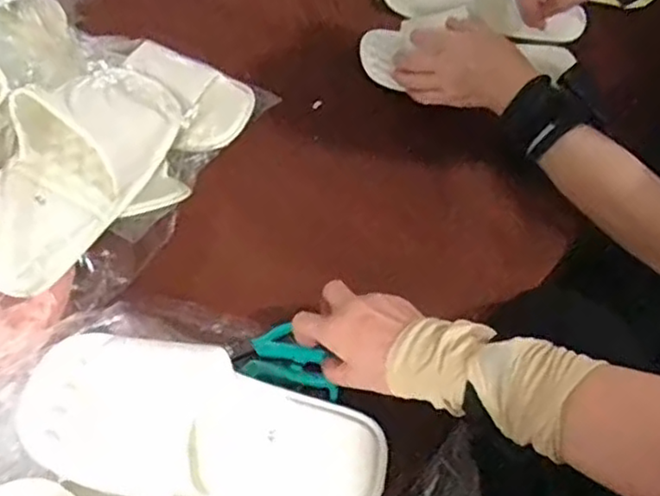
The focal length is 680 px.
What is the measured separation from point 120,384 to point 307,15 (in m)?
0.555

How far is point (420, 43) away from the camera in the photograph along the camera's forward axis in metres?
0.747

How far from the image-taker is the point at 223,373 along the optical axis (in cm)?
52.2

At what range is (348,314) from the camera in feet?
1.687

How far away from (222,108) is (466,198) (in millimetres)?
275

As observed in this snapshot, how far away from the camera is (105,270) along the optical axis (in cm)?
63.1

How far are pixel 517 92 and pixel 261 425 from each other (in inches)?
16.68

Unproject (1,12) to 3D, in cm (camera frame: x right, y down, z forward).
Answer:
(-32.5, -23.3, 70.1)

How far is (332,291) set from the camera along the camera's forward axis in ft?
1.859

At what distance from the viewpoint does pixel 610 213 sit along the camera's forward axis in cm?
64.5

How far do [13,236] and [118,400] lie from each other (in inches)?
6.02

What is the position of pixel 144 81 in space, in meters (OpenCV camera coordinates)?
(-0.184, -0.165, 0.694)

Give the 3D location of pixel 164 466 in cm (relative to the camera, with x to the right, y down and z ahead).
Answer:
(-12.2, 16.1, 49.9)

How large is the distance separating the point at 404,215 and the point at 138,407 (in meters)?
0.334

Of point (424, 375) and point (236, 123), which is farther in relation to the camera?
point (236, 123)

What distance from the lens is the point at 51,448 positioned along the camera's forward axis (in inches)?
19.54

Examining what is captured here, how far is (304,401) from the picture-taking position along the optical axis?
20.77 inches

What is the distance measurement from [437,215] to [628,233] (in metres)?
0.186

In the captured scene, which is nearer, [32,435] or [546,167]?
[32,435]

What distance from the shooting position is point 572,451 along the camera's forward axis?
41.2 cm

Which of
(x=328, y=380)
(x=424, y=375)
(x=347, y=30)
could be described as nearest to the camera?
(x=424, y=375)

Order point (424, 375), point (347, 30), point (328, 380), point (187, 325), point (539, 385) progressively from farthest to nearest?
point (347, 30)
point (187, 325)
point (328, 380)
point (424, 375)
point (539, 385)

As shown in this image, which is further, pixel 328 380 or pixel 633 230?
pixel 633 230
